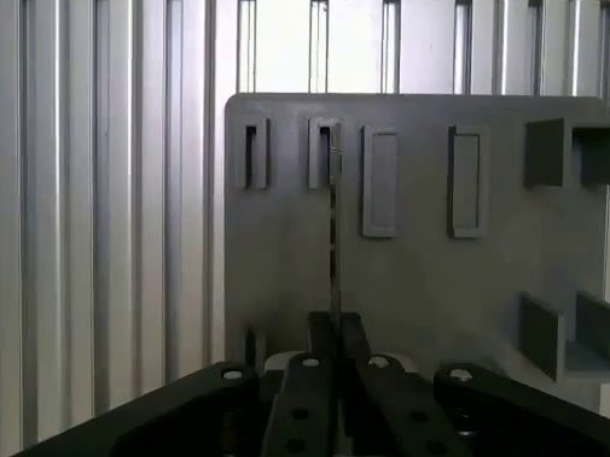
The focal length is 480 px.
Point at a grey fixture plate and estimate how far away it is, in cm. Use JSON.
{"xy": [436, 289], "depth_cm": 25.6}
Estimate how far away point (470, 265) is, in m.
0.256
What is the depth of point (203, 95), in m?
0.260
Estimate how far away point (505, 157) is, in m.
0.255
